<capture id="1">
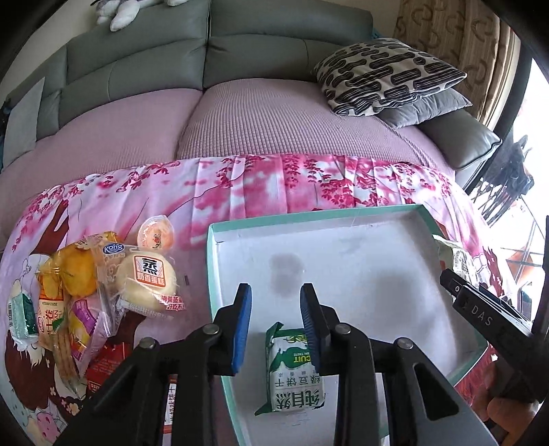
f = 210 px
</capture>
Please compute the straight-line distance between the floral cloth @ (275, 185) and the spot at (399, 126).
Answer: Around 45.2 cm.
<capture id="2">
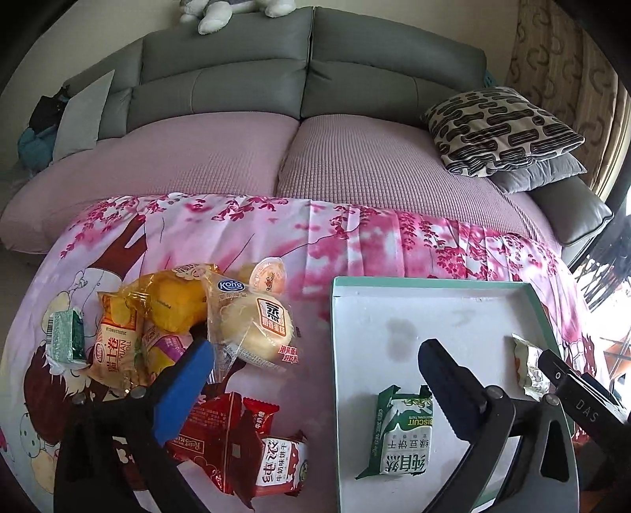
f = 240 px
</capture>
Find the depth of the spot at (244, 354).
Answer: Around 16.2 cm.
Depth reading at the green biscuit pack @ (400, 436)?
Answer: Around 13.8 cm.
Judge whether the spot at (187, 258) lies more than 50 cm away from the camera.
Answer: Nope.
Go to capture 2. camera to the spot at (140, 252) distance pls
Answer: Around 24.6 cm.
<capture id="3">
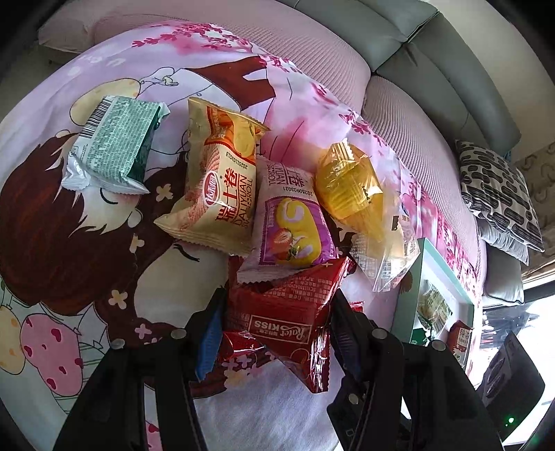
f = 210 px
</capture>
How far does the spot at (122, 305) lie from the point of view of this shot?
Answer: Around 10.0 cm.
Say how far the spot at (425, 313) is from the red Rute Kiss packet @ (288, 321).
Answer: Around 20.1 cm.
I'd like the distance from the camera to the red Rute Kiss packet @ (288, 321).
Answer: Around 9.4 cm.
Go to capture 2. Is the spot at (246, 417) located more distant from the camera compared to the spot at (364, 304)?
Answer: Nope.
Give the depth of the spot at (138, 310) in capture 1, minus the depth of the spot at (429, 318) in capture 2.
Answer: -9.4 cm.
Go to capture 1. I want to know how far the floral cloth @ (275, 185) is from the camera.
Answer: Around 27.2 cm.
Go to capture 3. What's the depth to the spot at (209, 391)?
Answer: Around 10.8 cm.
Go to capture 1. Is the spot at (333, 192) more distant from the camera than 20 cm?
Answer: Yep.
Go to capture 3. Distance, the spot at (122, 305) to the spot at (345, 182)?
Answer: Around 15.6 cm.
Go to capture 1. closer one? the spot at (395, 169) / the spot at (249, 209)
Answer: The spot at (249, 209).
